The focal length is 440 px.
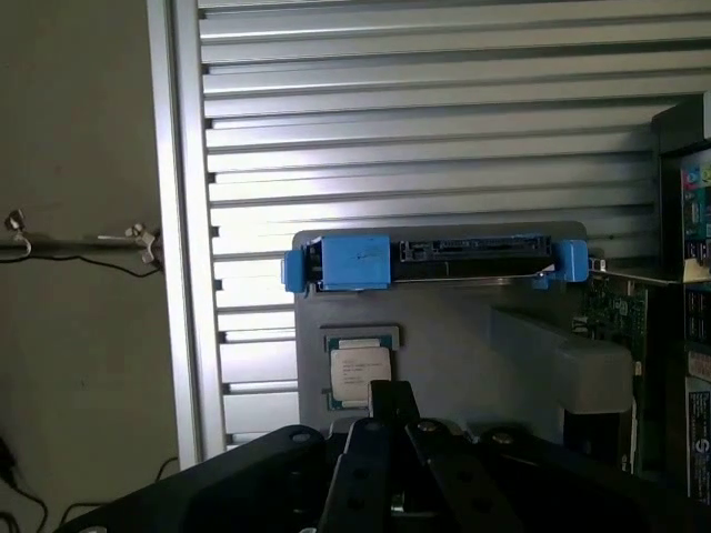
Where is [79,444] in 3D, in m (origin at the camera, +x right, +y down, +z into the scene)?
(-0.750, 0.472, 1.177)

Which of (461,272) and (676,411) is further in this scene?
(676,411)

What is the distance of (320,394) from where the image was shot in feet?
1.046

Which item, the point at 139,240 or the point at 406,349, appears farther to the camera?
the point at 139,240

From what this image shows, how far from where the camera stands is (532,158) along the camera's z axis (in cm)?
32.4

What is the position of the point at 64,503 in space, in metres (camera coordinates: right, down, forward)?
(-0.798, 0.640, 1.190)

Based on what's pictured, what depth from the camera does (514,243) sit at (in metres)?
0.170

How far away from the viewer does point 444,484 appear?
8.1cm

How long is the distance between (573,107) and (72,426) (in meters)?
1.374

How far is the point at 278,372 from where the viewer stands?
33.1 cm

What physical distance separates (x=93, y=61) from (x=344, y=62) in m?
1.104

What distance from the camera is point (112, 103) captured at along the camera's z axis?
1.115 meters

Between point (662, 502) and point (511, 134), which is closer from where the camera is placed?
point (662, 502)

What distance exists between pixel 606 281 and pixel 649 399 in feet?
0.430

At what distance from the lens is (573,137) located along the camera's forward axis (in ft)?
1.059

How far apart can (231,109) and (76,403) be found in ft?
3.866

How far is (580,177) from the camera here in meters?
0.325

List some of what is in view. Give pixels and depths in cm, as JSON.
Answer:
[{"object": "cpu", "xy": [361, 369], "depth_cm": 30.9}]
